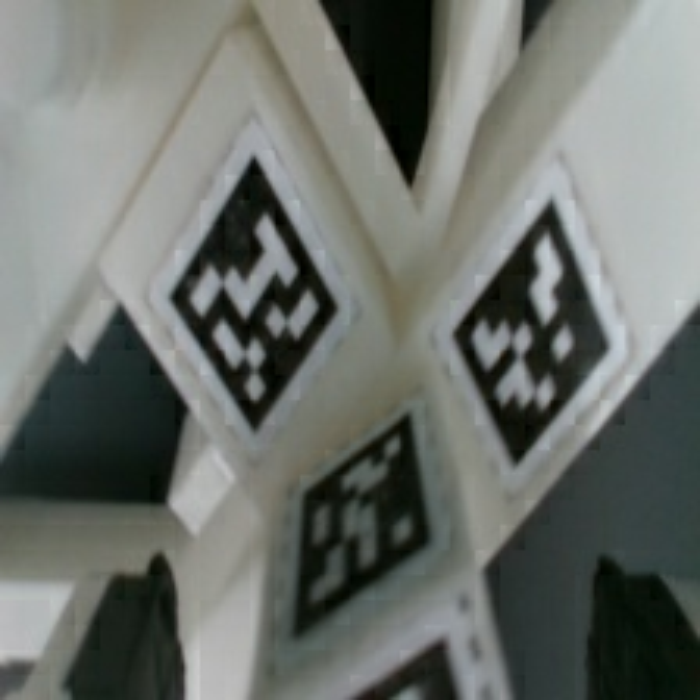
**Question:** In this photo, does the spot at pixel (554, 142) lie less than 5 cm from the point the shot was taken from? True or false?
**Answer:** false

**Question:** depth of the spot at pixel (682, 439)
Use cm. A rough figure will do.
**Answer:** 21

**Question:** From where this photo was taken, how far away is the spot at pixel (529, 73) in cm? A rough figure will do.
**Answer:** 9

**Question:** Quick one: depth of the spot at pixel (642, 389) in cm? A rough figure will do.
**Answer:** 20

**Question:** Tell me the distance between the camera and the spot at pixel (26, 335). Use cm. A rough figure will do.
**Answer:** 9

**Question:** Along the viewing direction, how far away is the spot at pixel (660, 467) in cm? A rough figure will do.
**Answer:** 21

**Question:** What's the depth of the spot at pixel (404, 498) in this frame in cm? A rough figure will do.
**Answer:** 8

